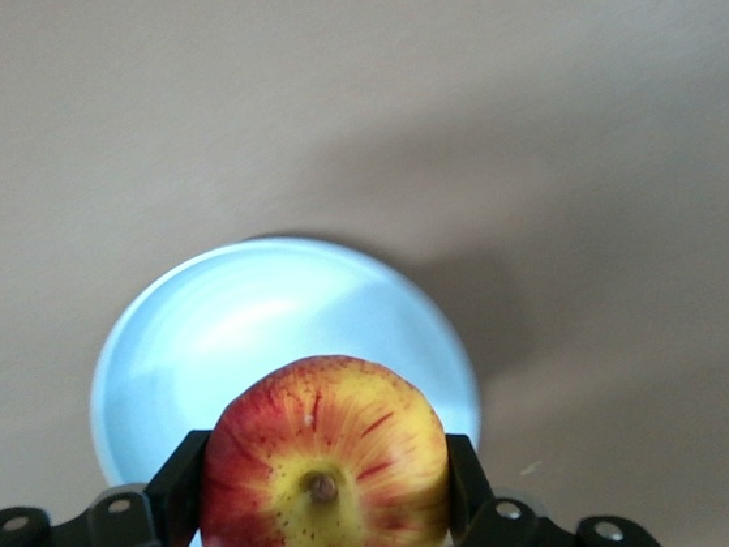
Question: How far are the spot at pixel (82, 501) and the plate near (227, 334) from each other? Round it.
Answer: 6 in

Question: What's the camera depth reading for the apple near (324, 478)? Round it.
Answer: 5 in

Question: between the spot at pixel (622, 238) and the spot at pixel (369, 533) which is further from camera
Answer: the spot at pixel (622, 238)

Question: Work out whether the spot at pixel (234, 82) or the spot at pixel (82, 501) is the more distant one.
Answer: the spot at pixel (82, 501)

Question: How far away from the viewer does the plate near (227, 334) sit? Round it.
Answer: 11 in

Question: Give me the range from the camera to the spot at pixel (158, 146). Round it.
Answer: 10 in

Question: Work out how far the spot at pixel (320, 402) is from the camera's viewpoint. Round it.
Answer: 5 in

